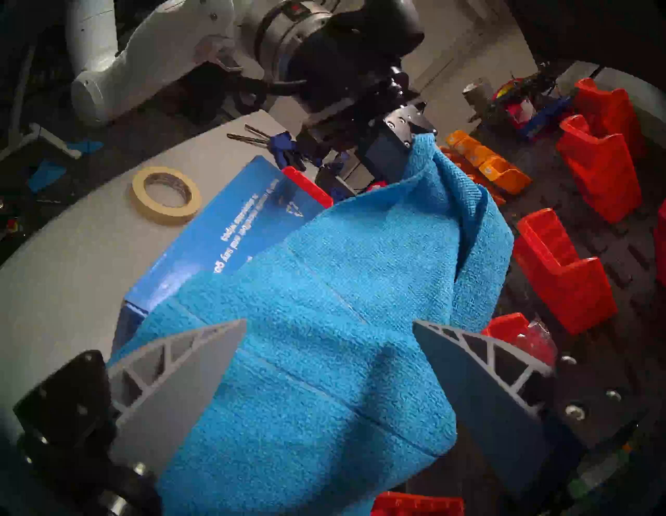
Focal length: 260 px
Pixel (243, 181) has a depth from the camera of 19.2 centimeters.
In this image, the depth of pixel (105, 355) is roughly 23.8 centimeters.
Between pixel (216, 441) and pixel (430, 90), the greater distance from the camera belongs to pixel (430, 90).
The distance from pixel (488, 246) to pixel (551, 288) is 15.4 centimeters.
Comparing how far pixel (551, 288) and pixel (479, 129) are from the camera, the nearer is pixel (551, 288).
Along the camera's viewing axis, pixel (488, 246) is 16.5 centimeters out.
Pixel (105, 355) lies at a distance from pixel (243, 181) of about 25.4 centimeters.
